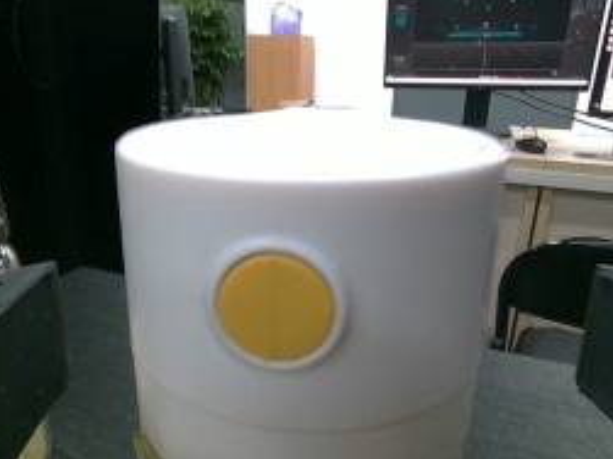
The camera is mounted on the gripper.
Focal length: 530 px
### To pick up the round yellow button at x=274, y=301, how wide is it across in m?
about 0.014 m

